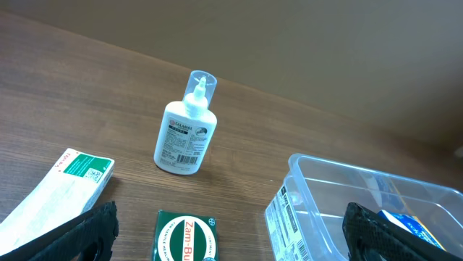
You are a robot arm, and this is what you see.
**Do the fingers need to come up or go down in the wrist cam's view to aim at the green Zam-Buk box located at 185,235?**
Down

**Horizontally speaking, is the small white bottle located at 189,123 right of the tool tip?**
No

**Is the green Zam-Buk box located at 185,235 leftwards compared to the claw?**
Yes

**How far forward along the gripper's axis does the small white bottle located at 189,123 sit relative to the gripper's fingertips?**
About 170 millimetres

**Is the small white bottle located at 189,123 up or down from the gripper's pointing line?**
Down

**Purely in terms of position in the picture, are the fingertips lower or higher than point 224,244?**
Higher

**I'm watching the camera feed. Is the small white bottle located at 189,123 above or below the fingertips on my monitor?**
Above

